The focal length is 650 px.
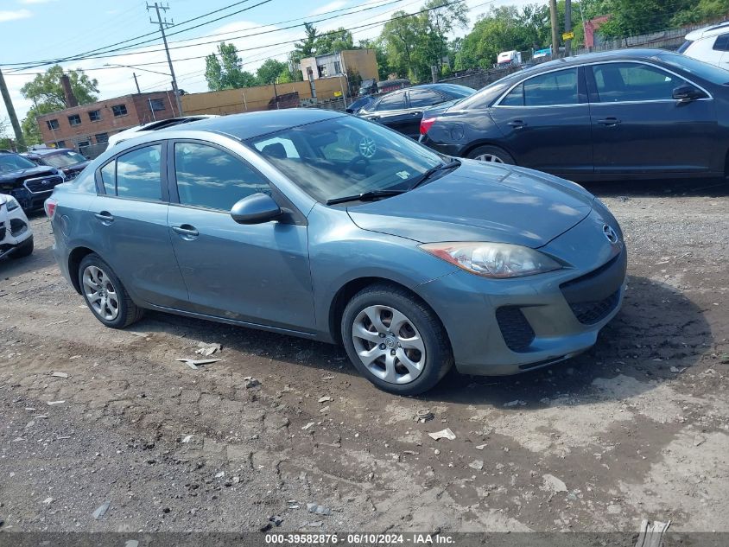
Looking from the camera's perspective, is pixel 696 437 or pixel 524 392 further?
pixel 524 392

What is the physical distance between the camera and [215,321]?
492cm

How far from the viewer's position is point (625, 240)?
6267mm

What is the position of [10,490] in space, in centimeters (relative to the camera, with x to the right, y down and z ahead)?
(-198, 121, 365)

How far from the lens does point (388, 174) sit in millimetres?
4606

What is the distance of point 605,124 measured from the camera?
24.7ft

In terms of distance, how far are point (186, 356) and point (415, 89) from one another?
1053 centimetres

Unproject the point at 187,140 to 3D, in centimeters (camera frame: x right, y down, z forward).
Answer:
(-132, -100, 489)

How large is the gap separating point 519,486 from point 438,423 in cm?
72

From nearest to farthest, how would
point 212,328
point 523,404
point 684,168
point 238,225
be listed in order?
point 523,404
point 238,225
point 212,328
point 684,168

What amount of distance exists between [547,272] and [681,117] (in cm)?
455

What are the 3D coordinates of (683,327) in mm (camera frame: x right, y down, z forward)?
(2094, 351, 4283)

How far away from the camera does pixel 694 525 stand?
104 inches

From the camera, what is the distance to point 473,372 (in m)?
3.75

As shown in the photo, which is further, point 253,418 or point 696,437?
point 253,418

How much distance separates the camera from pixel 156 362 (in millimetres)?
5132

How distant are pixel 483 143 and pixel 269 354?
4.80 meters

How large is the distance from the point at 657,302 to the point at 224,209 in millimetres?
3179

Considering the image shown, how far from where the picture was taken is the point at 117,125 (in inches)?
2817

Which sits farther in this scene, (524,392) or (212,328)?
(212,328)

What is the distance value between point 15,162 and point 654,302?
53.5 ft

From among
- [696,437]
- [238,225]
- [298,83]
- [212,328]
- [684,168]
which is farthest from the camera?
[298,83]

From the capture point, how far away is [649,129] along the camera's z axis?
7.26 metres
